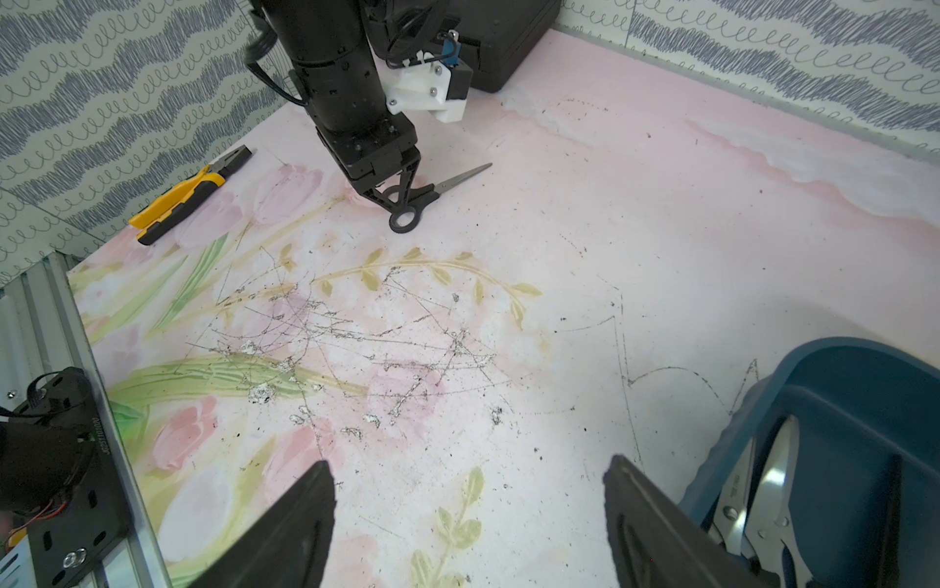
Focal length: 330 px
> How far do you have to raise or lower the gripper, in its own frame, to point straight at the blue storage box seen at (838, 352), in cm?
4.0 cm down
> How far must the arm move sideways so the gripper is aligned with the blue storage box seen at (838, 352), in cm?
23.7 cm to the right
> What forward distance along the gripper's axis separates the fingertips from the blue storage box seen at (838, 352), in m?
0.110 m
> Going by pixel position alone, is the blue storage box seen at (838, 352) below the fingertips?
no
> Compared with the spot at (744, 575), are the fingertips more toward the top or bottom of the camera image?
top
